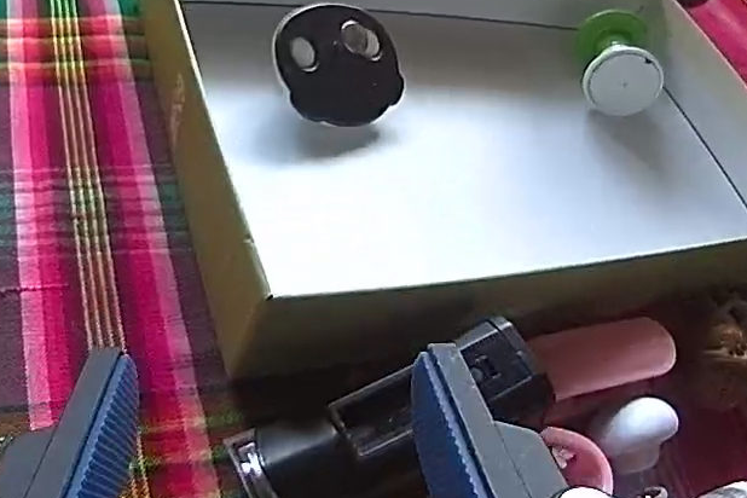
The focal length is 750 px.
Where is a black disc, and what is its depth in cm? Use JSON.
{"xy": [336, 64], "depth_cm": 23.1}
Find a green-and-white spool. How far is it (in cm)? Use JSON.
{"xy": [620, 67], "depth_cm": 27.0}
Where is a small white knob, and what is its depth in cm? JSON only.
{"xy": [636, 424], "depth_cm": 16.3}
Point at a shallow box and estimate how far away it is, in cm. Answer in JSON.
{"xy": [467, 291], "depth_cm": 16.6}
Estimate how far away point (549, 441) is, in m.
0.160
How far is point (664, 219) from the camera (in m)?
0.253
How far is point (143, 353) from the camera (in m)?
0.171
